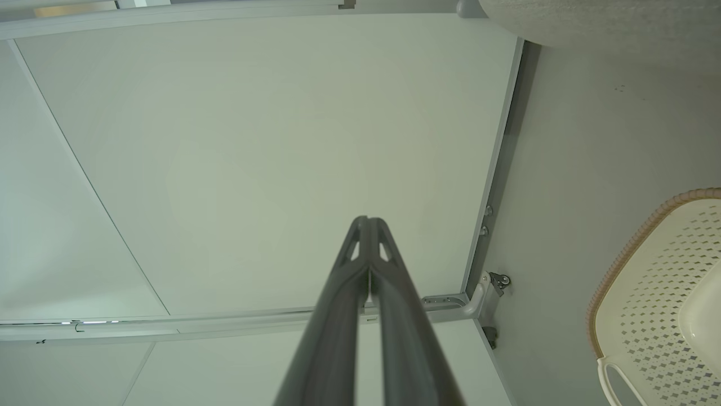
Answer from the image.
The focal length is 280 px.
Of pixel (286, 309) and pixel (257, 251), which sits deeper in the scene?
That would be pixel (286, 309).
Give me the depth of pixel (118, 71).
Roughly 635 millimeters from the viewpoint.
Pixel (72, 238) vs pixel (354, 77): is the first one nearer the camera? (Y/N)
N
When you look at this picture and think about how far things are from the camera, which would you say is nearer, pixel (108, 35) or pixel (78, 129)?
The nearer one is pixel (108, 35).
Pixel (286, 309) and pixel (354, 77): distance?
I get 884 millimeters.
